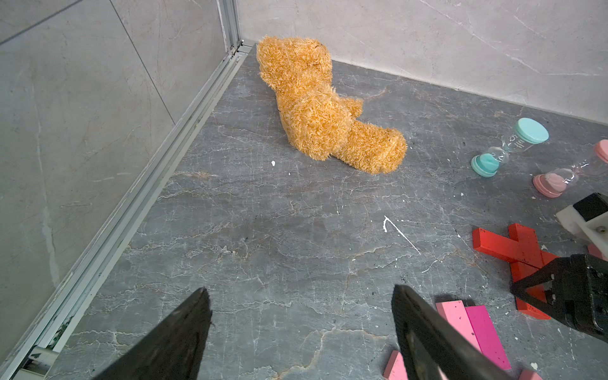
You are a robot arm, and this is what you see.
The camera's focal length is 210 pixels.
Q1. you're the gripper. is the pink block seen at (484, 330) less than 30 inches from your fingertips? Reply YES or NO.
A1. YES.

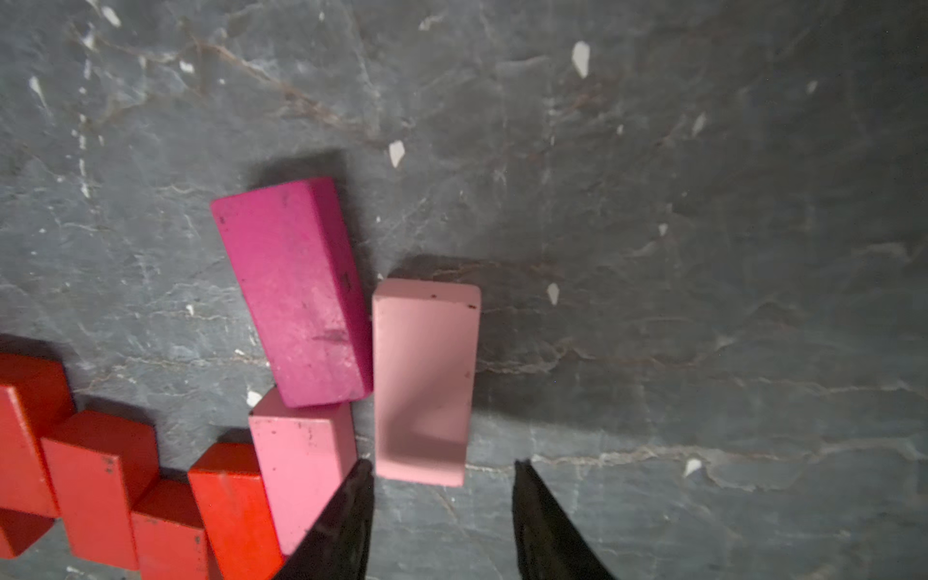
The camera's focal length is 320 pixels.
Q2. you're the gripper. is the pink block seen at (282, 226) less than 1 inch from your fingertips? Reply YES or NO.
A2. NO.

